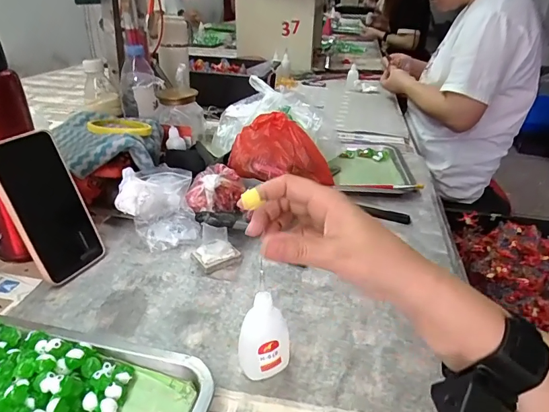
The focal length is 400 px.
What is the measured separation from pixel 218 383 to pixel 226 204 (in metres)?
0.268

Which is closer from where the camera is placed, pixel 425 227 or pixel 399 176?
pixel 425 227

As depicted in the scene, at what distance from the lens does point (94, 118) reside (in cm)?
67.1

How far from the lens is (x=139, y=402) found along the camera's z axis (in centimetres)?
32.5

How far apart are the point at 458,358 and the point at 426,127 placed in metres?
0.870

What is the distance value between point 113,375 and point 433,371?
273 millimetres

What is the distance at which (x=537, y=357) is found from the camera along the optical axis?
0.279m

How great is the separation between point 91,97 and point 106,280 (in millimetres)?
389

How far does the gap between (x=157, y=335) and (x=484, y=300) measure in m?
0.287

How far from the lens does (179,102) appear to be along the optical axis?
68.0 cm

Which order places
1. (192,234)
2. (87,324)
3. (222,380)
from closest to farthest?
(222,380) → (87,324) → (192,234)

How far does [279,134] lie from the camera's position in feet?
2.006

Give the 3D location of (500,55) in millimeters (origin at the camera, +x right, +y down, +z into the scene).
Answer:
(496, -331, 893)

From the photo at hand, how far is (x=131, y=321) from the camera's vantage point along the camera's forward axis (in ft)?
1.336

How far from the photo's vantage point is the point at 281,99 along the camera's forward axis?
73.9 cm

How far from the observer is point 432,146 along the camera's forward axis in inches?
41.88

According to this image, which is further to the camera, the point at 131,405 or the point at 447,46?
the point at 447,46

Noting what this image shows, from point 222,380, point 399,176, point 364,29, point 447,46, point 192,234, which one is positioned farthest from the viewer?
point 364,29

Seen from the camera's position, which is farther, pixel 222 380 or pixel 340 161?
pixel 340 161

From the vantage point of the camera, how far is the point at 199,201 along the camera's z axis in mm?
547

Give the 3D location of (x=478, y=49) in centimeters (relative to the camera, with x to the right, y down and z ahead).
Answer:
(44.0, -33.9, 87.9)

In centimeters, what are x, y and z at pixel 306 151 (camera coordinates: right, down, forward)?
(4.9, -8.3, 61.7)
